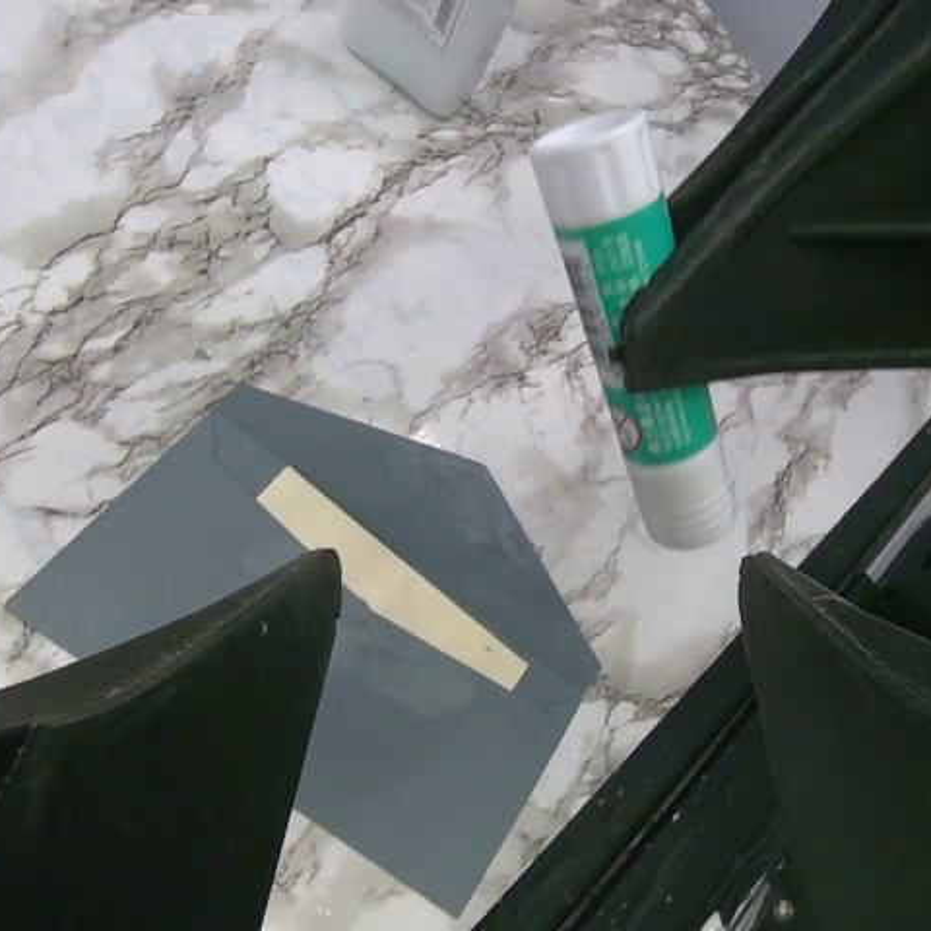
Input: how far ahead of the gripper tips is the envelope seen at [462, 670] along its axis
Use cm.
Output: 7.4
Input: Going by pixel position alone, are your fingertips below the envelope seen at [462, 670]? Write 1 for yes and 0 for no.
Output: 0
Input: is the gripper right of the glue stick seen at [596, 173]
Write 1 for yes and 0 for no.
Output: 0
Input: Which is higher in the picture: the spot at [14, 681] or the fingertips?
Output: the fingertips
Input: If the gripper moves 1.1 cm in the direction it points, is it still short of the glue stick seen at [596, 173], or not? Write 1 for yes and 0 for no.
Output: 1
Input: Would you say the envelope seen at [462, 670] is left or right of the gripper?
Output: left
